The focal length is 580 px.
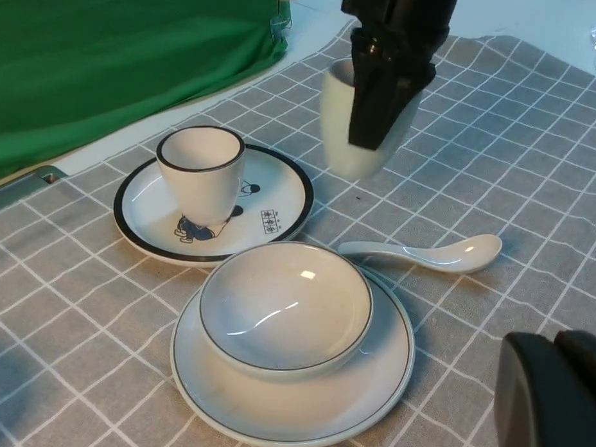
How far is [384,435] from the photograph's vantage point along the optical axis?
1.309 feet

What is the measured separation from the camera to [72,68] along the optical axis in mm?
650

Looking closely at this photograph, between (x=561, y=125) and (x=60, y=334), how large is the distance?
614mm

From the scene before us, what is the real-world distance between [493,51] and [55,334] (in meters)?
0.72

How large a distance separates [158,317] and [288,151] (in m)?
0.27

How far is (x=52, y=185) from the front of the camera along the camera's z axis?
624 mm

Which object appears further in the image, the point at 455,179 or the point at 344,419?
the point at 455,179

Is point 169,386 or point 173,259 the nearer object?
point 169,386

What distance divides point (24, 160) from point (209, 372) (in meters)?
0.36

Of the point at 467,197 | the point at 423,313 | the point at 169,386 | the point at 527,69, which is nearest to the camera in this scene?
the point at 169,386

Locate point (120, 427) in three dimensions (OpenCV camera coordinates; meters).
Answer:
(-0.123, 0.141, 0.407)

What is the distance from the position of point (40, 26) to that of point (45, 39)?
0.045ft

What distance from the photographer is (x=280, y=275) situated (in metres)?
0.47

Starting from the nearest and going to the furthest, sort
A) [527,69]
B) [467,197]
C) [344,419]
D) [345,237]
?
1. [344,419]
2. [345,237]
3. [467,197]
4. [527,69]

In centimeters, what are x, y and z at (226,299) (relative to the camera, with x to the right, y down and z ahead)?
(-5.4, 5.8, 44.2)

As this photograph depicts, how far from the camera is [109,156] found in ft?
2.20

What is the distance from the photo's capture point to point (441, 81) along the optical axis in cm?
81.4

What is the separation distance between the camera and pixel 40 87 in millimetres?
631

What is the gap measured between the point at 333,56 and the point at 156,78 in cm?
27.8

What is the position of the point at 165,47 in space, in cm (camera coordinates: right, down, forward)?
(-16.4, -21.9, 73.1)

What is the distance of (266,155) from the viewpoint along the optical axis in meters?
0.63

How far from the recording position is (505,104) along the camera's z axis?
76.1 cm

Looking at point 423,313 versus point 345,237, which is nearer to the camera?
point 423,313
